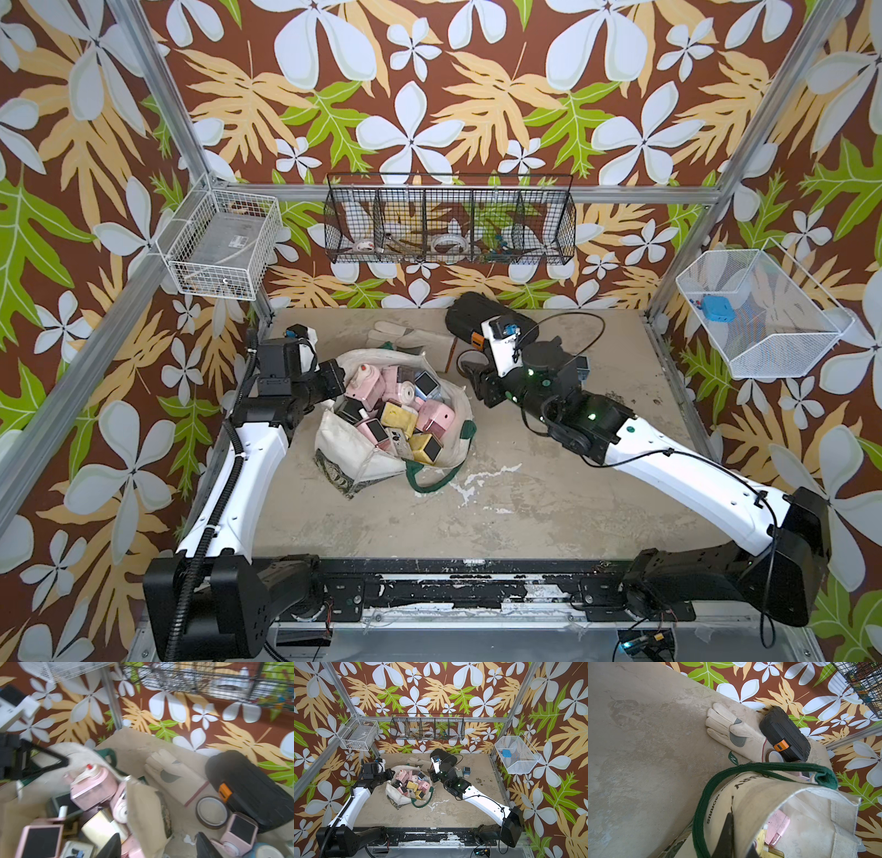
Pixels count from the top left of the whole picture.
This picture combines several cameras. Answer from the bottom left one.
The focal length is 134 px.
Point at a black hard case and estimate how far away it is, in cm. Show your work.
Position in the image: (252, 789)
Edges: (232, 810), (264, 773)
Span in pixels = √((264 − 232)² + (810 − 773)²) = 49 px
Real span ≈ 15.0 cm
Depth = focal length × real span ÷ span in pixels = 134 × 15.0 ÷ 49 = 41.0 cm
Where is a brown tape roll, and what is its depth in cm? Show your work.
Position in the image: (212, 811)
Edges: (201, 823), (221, 801)
Span in pixels = √((221 − 201)² + (823 − 801)²) = 30 px
Real span ≈ 9.3 cm
Depth = focal length × real span ÷ span in pixels = 134 × 9.3 ÷ 30 = 41.5 cm
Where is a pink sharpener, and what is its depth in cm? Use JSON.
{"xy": [238, 832], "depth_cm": 29.4}
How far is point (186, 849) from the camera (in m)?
0.349
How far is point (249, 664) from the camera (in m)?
0.342
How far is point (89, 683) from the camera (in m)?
0.600
